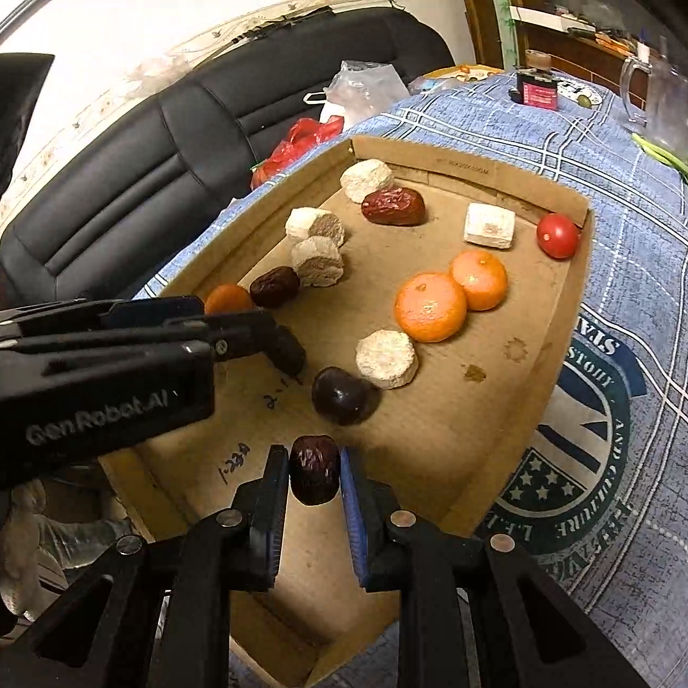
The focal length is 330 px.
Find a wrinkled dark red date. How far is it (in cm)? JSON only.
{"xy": [313, 468], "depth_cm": 11.0}
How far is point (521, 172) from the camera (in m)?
0.157
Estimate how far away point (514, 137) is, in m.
0.209
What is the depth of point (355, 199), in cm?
22.7
